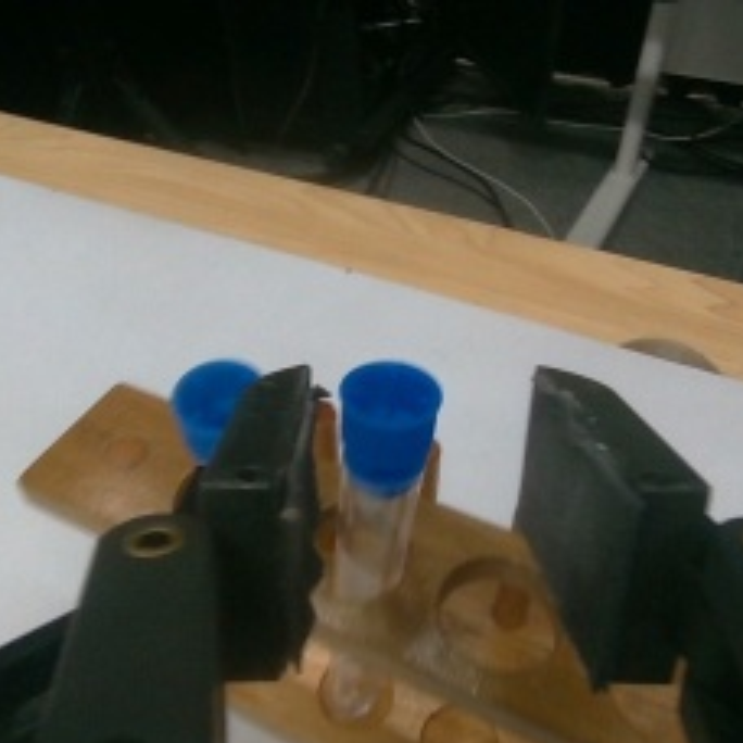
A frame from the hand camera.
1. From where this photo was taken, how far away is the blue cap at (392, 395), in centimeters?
The blue cap at (392, 395) sits about 11.5 centimeters away.
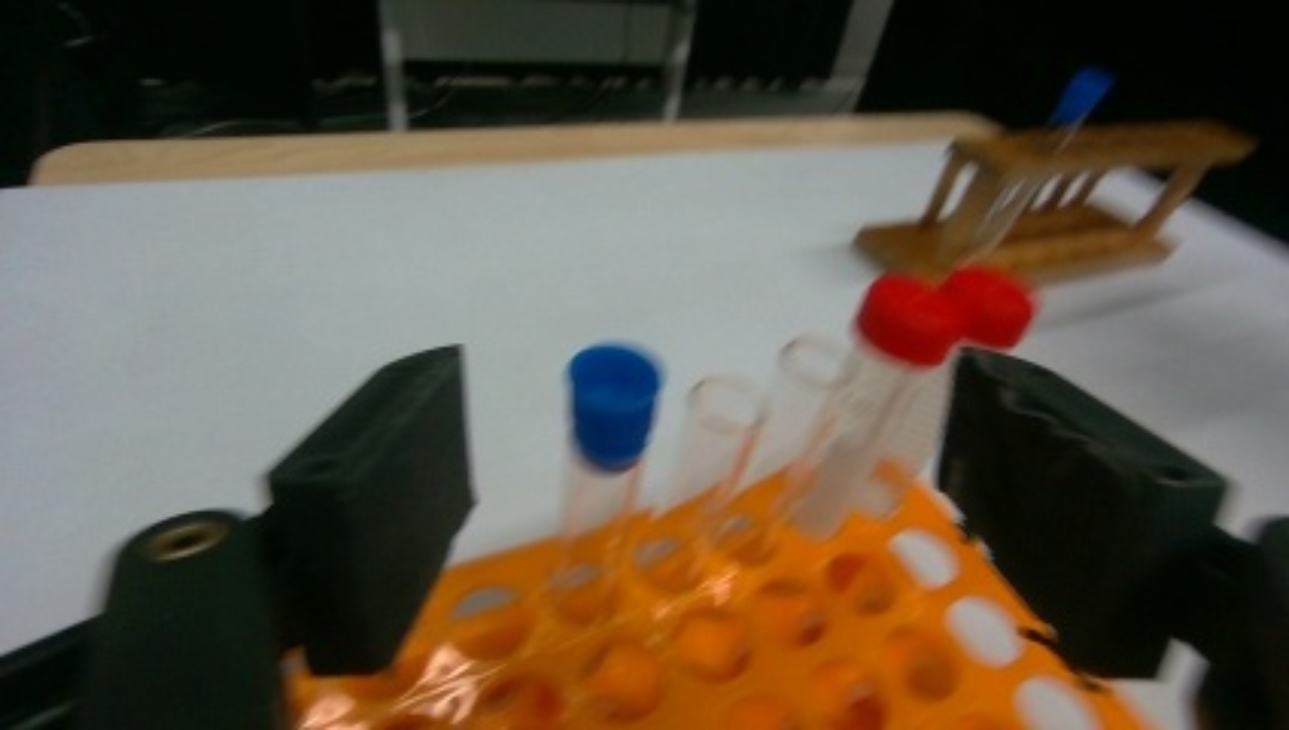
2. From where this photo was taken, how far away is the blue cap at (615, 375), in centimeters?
The blue cap at (615, 375) sits about 11.4 centimeters away.
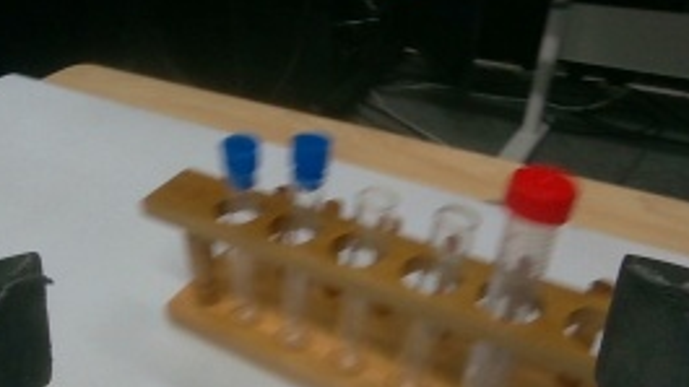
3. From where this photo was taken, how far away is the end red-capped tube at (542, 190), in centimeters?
The end red-capped tube at (542, 190) sits about 17.2 centimeters away.
